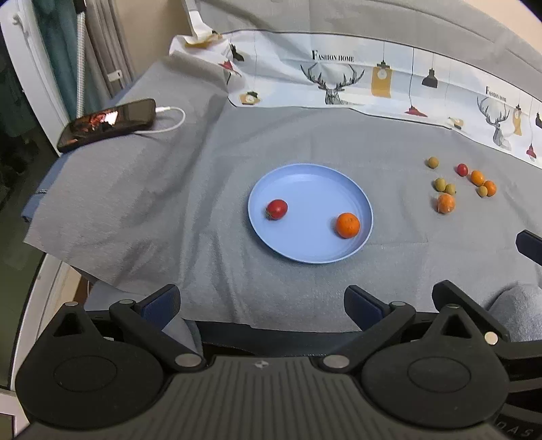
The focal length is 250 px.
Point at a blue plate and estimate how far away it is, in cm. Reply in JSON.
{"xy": [310, 184], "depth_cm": 43.2}
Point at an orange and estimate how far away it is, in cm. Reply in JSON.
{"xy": [348, 225], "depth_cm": 35.9}
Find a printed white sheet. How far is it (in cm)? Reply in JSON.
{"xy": [373, 81], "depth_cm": 61.0}
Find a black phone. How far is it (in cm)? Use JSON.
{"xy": [107, 124], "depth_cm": 29.3}
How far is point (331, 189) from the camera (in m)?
0.424
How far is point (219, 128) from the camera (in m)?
0.541
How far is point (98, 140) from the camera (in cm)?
28.5
